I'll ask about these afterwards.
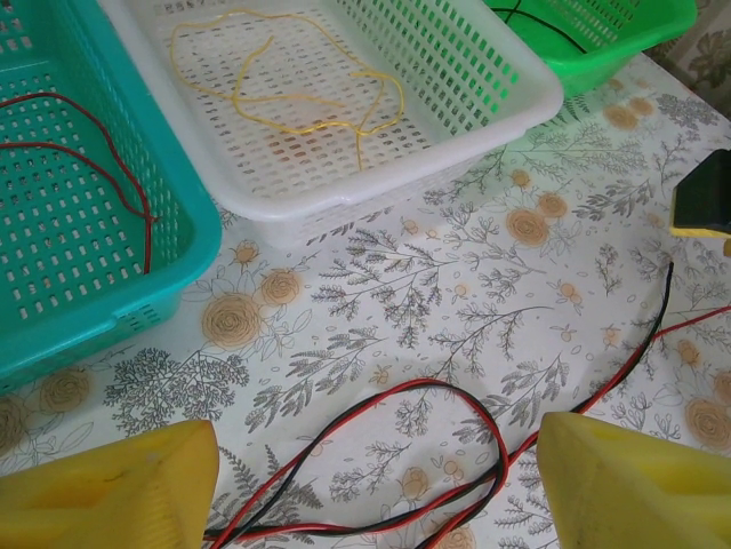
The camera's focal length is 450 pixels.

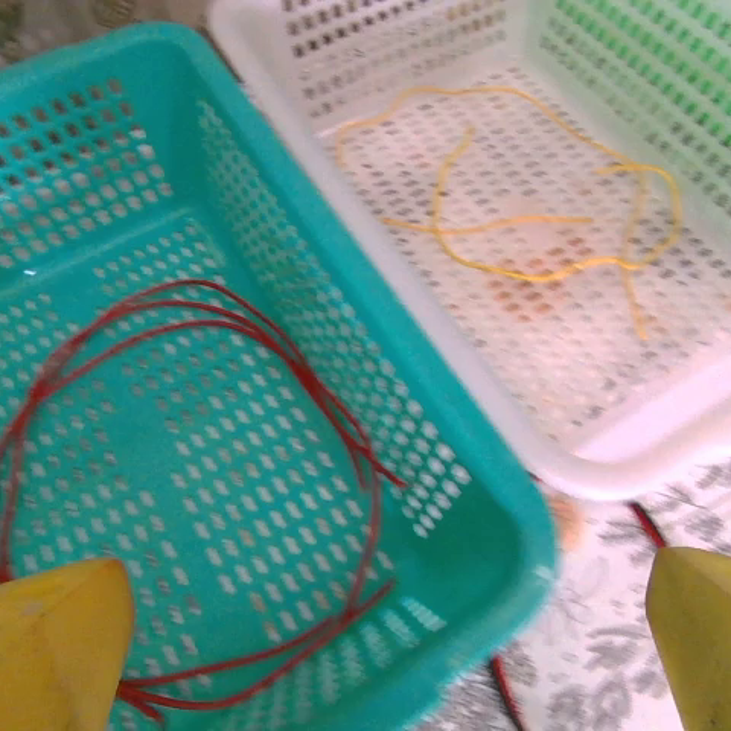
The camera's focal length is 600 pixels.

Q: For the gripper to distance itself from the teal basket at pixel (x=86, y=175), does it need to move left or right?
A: right
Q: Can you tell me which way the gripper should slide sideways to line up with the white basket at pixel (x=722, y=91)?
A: right
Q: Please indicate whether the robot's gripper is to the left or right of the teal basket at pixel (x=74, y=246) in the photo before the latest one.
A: right
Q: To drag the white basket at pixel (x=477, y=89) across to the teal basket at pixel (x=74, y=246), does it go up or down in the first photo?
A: down
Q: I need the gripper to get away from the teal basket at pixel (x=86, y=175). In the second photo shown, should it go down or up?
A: down
